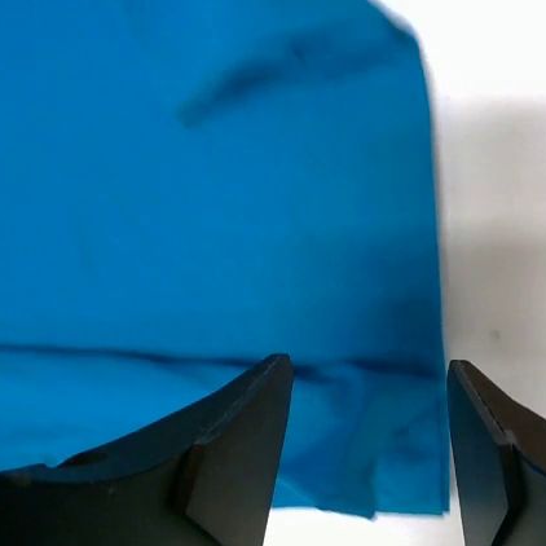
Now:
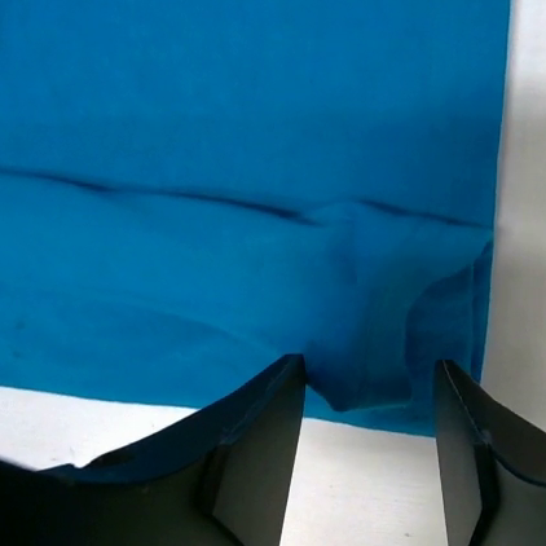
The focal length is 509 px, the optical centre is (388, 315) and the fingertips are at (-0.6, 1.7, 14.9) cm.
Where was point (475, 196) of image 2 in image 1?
[429, 349]
